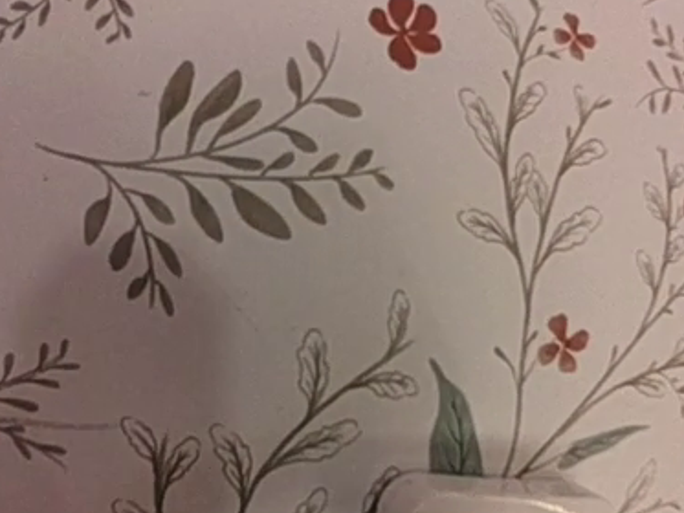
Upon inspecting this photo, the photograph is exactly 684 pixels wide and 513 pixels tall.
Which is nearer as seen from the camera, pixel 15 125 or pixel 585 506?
pixel 15 125

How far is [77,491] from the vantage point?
0.11 meters

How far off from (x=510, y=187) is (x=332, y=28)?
0.169ft

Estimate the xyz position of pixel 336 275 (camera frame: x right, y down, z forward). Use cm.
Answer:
(-0.1, 0.4, 12.2)

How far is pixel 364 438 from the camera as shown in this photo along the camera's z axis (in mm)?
123

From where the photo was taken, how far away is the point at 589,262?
0.14 metres

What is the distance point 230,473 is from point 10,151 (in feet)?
0.24

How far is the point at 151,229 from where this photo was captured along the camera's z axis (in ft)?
0.37

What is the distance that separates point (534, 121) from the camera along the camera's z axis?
0.14 metres

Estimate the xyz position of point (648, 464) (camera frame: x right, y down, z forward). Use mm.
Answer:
(81, 55, 146)

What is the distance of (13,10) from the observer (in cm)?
10.5

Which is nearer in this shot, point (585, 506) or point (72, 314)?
point (72, 314)

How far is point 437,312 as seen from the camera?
12.8 cm

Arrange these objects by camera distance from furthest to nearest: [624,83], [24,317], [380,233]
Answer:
[624,83], [380,233], [24,317]

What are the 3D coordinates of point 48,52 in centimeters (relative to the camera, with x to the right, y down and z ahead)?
(-5.6, -3.9, 10.7)

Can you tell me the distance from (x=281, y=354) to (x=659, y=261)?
0.326 ft

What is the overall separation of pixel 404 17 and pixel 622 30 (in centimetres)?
6.3

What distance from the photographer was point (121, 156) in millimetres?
111

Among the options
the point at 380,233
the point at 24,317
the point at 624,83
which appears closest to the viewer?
the point at 24,317

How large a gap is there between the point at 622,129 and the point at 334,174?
0.08 metres

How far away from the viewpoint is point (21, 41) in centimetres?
10.5

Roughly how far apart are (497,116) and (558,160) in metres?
0.02

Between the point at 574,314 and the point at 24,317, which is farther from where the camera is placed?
the point at 574,314
